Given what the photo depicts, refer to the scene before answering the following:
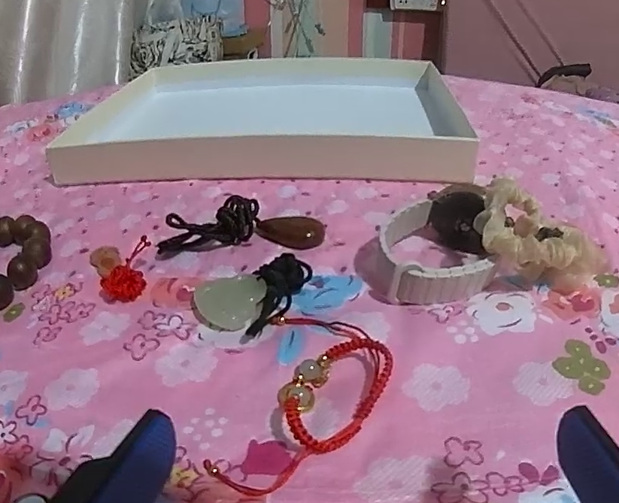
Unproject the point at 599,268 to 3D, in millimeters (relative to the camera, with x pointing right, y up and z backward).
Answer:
(162, -8, -225)

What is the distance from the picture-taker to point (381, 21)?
1.30 m

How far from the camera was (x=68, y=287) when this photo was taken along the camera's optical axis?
235 millimetres

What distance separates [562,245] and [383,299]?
9.7 centimetres

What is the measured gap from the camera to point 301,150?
0.31 m

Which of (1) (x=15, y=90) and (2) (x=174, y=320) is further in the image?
(1) (x=15, y=90)

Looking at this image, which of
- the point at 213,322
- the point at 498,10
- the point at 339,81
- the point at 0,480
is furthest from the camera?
the point at 498,10

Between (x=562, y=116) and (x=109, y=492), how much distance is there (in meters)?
0.48

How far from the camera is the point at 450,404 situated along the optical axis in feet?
0.54

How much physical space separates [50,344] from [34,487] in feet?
0.26

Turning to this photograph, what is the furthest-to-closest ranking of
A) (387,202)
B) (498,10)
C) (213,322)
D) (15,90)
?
(498,10)
(15,90)
(387,202)
(213,322)

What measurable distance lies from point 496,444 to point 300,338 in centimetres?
9.3

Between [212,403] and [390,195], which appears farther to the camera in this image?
[390,195]

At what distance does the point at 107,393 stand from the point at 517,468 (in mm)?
163

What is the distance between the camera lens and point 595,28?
3.653 feet

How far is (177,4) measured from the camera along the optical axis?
1.24 m

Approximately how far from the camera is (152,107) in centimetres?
48.0

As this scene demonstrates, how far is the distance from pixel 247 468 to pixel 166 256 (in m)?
0.14

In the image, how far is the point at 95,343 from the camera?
198mm

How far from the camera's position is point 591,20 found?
110.7cm

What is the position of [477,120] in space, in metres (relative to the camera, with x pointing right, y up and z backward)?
(0.156, 0.126, -0.409)

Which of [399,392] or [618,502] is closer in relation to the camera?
[618,502]

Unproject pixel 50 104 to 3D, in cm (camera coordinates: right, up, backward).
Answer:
(-37.0, 20.8, -55.9)
